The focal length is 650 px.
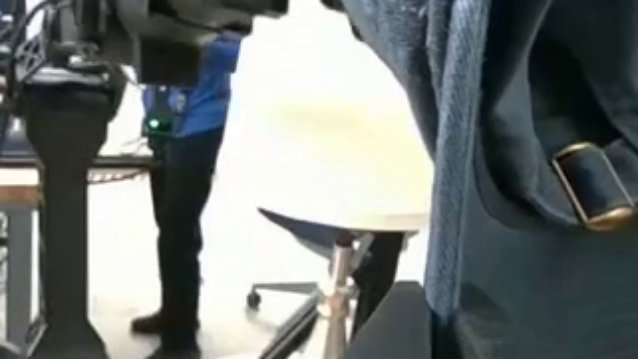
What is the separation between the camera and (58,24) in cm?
54.3

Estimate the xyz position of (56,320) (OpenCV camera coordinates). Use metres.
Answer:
(-0.245, 0.134, 0.624)

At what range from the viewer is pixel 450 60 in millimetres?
92

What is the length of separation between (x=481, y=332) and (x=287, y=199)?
472mm

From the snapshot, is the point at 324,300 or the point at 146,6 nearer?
the point at 146,6

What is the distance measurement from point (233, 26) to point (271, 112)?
271 mm

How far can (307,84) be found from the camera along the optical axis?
0.541m

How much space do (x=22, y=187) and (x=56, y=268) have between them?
1.054 metres

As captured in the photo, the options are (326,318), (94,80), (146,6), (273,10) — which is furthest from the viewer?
(326,318)

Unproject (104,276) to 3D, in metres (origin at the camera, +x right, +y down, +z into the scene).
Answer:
(-0.910, 0.420, 2.828)

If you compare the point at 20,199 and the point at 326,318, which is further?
the point at 20,199

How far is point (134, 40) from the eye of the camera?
1.137 feet

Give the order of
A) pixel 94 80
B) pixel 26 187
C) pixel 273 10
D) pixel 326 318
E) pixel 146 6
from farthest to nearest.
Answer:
pixel 26 187 → pixel 326 318 → pixel 94 80 → pixel 146 6 → pixel 273 10

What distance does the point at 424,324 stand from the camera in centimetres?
8.6

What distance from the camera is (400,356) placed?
0.250 feet

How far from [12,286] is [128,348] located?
812 mm

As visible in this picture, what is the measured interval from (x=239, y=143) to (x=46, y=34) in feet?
0.580

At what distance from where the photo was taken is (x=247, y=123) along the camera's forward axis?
0.584m

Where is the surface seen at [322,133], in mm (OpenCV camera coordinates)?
(5, -37, 538)

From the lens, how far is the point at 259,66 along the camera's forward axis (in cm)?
57.0

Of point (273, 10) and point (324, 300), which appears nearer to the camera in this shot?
point (273, 10)

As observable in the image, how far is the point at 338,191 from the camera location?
1.763 ft

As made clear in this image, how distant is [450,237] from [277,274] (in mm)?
3135
